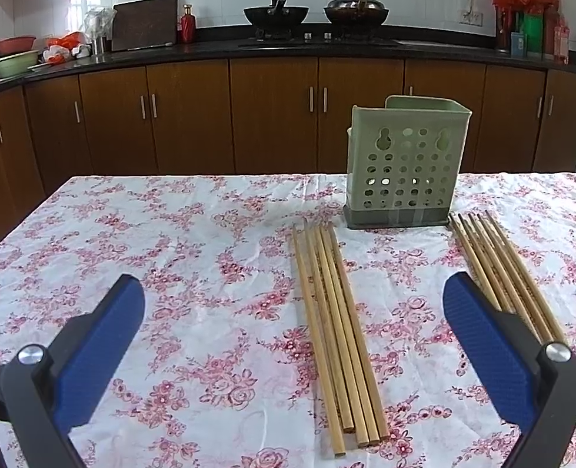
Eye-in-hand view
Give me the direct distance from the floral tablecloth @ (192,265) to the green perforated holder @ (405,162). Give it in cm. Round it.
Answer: About 25 centimeters.
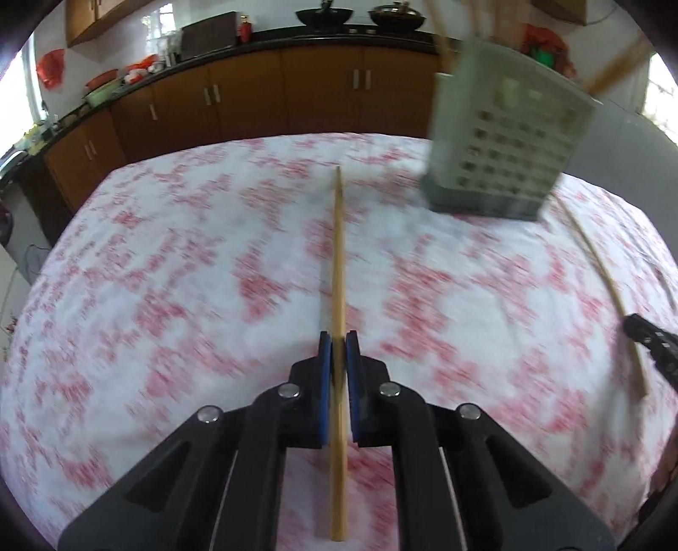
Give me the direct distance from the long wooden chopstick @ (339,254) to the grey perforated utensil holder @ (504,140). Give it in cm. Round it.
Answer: About 14 centimeters.
